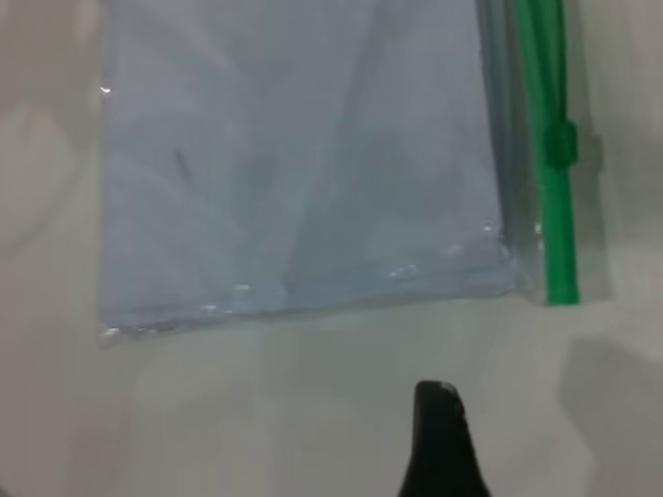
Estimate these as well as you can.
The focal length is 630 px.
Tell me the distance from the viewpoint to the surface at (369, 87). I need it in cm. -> 24.2 centimeters
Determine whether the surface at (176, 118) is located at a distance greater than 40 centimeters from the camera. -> nope
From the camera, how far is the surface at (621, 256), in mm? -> 188 millimeters
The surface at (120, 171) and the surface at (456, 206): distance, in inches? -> 7.5 inches
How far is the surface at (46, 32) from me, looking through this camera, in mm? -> 379 millimeters
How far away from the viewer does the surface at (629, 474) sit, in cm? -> 18.4 centimeters
